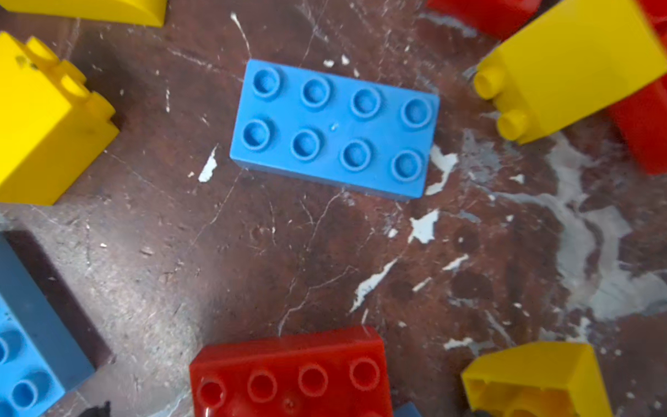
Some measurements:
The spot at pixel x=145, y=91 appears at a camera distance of 13.5 cm.
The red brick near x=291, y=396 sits 11.9 cm from the camera.
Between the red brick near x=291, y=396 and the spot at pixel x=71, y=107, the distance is 10.9 cm.
